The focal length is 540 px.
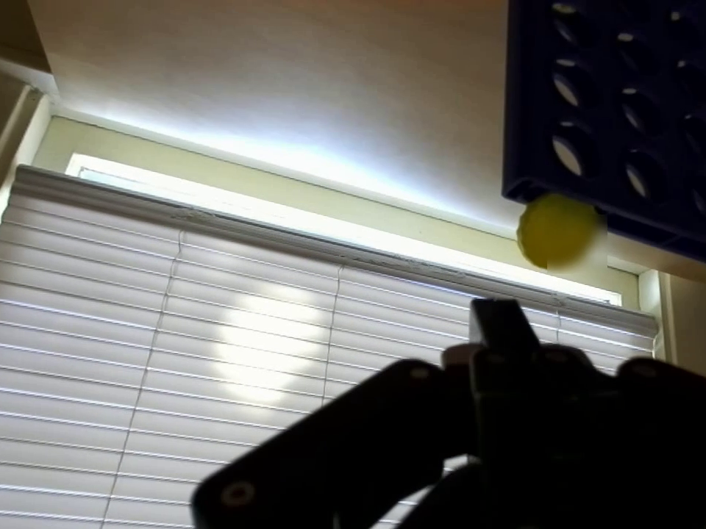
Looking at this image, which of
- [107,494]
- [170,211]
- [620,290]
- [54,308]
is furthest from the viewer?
[620,290]

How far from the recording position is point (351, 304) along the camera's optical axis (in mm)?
675

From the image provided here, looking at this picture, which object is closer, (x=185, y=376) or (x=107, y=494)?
(x=107, y=494)

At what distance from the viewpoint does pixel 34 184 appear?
0.617m

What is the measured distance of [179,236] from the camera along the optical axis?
25.32 inches

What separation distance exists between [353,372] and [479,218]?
0.265m

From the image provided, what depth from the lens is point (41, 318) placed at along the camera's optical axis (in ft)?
1.893

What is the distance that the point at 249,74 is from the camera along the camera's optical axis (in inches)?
20.64

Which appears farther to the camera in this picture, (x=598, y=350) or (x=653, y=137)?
(x=598, y=350)

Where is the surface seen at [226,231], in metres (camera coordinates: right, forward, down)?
(-0.149, 0.657, -0.039)

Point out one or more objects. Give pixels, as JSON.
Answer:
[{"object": "yellow ring", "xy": [559, 231]}]

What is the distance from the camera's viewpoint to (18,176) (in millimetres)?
616

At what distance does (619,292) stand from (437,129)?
470mm

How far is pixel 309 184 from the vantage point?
2.483ft

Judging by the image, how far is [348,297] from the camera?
26.67 inches

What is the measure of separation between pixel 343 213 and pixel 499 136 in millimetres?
269

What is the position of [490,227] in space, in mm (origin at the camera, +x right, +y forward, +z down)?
(199, 766, -54)

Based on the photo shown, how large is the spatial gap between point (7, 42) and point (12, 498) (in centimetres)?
47.0
